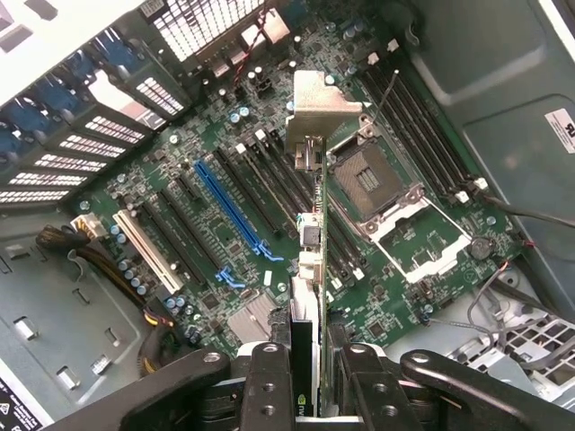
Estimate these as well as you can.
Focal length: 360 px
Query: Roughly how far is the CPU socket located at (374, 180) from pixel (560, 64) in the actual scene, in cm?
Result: About 15.4 centimeters apart.
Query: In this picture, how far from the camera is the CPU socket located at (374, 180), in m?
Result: Around 0.320 meters.
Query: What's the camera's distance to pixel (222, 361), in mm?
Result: About 100 millimeters from the camera.
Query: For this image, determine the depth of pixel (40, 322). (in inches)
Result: The depth is 8.5 inches.
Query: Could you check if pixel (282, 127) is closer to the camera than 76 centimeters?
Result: yes
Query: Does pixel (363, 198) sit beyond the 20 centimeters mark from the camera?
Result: yes
